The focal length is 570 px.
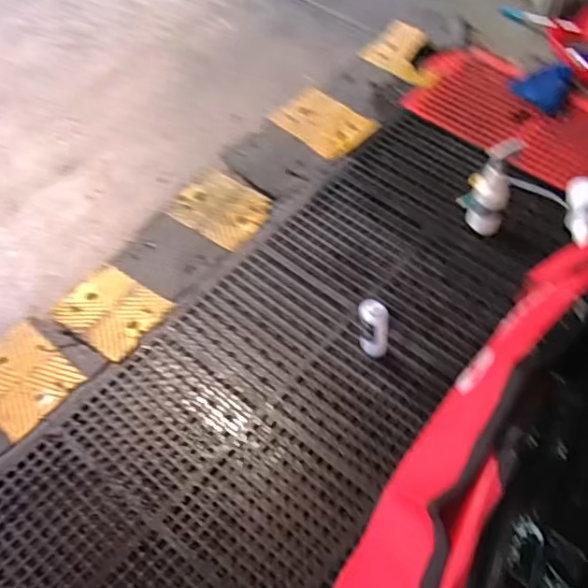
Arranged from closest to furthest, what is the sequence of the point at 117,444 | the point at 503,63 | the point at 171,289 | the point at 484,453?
the point at 484,453, the point at 117,444, the point at 171,289, the point at 503,63

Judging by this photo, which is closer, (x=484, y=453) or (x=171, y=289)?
(x=484, y=453)

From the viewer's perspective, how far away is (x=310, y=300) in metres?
1.71

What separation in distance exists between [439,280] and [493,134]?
619 millimetres

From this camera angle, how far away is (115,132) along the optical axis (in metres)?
2.17

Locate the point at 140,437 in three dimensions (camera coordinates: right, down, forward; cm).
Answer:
(-39.7, 37.8, 150.3)

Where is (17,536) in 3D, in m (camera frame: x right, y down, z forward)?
(-0.667, 0.588, 1.395)

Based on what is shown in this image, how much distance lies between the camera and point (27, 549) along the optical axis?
1.38m

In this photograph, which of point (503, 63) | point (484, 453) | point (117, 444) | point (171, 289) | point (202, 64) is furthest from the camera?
point (202, 64)

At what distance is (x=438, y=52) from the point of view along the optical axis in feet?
7.22

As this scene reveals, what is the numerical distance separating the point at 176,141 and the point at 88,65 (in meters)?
0.55

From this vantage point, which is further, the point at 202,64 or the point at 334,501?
the point at 202,64

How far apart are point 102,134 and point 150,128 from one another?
17.1cm

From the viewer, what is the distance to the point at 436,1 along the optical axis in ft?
7.79

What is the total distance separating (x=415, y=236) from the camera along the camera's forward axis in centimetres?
178.9

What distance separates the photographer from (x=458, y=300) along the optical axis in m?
1.63

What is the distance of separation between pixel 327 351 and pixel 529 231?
778 millimetres

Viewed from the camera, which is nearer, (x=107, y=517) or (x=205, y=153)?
(x=107, y=517)

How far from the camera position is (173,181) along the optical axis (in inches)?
80.24

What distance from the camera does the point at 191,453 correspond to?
1.46m

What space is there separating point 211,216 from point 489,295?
35.29 inches

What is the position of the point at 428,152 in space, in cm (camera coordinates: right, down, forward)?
(45.6, -46.8, 196.1)

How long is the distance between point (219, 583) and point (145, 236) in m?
1.06
